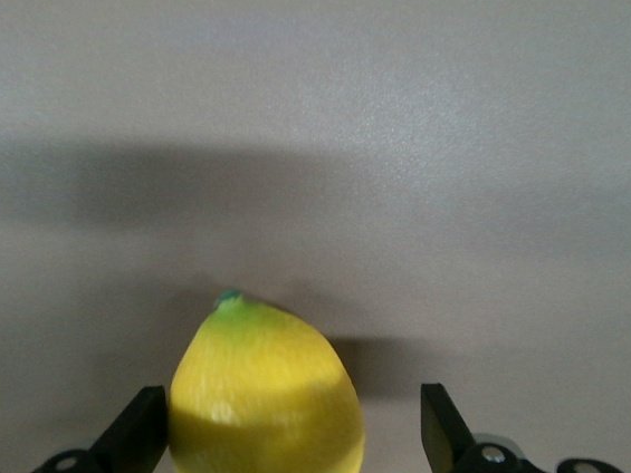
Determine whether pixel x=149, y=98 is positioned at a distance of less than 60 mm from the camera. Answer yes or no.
no
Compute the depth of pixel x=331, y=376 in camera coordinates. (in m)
I'd estimate 0.142 m.
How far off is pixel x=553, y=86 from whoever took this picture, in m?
It's about 0.154 m away.
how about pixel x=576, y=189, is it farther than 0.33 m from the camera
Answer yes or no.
no
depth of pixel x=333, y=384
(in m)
Depth: 0.141 m.
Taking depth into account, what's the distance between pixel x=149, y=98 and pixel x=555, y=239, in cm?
Estimated: 15.8 cm.
